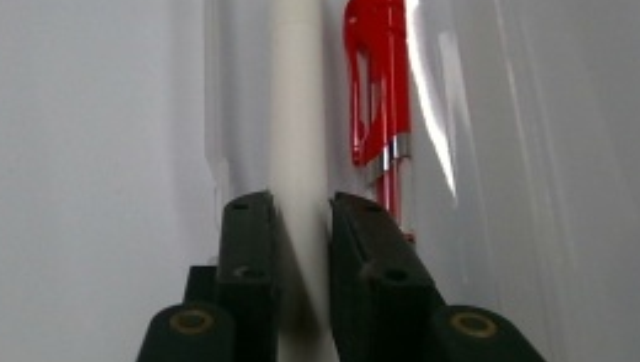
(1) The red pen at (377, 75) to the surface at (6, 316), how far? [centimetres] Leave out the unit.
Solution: 10.8
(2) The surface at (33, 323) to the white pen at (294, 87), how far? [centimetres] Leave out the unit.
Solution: 8.4
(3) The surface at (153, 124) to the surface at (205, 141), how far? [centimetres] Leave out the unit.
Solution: 1.4
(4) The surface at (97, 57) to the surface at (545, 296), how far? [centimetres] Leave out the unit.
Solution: 13.0
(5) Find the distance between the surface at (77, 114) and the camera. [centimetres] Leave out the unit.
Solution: 13.4
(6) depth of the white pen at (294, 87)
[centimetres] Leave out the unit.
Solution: 9.7
